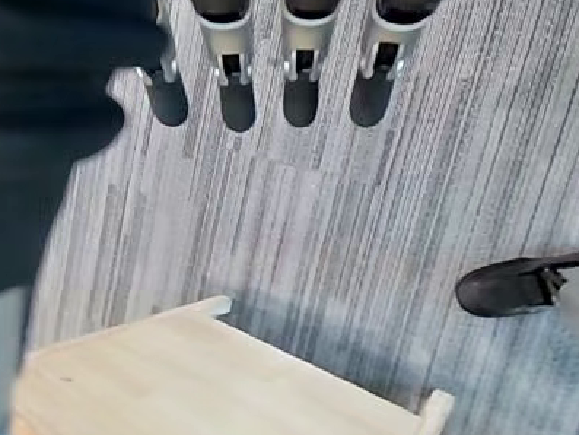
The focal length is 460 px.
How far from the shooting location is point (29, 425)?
0.37 m

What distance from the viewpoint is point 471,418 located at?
25.70 inches

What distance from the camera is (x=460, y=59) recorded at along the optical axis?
0.63 meters

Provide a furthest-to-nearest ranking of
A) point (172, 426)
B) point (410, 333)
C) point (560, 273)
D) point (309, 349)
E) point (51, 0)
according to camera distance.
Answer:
point (309, 349) → point (410, 333) → point (560, 273) → point (172, 426) → point (51, 0)

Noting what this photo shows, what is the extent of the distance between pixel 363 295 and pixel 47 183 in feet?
2.21

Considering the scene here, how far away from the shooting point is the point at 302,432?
1.551 feet

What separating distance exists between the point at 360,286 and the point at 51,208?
0.67 meters

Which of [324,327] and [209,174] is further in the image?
[209,174]

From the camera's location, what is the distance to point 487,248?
0.63 meters

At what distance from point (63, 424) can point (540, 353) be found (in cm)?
55.3

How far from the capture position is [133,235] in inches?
35.79

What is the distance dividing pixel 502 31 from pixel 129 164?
26.67 inches

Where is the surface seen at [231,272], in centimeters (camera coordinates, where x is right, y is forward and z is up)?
(-10.4, 81.1, -9.6)

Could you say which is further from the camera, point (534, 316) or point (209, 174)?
point (209, 174)

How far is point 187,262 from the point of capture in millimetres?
851

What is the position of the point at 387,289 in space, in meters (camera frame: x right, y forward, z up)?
(0.140, 0.687, -0.104)

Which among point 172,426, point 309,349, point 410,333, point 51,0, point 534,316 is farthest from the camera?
point 309,349

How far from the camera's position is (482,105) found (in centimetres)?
62.1

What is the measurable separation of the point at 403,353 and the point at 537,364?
0.534 feet

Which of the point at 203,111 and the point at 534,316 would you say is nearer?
the point at 534,316

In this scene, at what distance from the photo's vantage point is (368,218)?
693 mm

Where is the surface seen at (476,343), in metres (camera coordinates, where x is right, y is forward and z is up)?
(0.245, 0.643, -0.166)

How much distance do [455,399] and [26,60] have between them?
2.330ft
